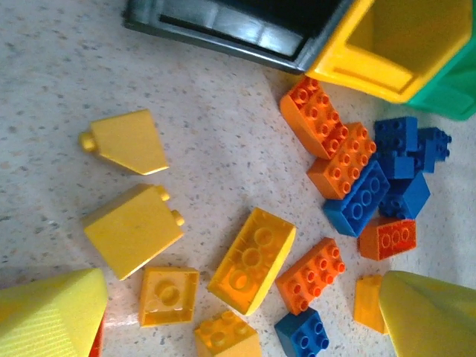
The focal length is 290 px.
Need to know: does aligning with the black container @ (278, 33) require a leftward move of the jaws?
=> nope
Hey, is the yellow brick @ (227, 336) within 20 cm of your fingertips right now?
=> yep
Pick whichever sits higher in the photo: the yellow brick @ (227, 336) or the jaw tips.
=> In the photo, the jaw tips appear higher than the yellow brick @ (227, 336).
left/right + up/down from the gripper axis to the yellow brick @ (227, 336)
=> It's 0.9 cm left and 9.8 cm down in the gripper's frame.
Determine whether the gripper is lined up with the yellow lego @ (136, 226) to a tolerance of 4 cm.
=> nope
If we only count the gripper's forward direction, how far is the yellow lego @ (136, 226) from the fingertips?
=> Approximately 4.8 cm.
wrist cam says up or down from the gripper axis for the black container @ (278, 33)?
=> Up, in its own frame.
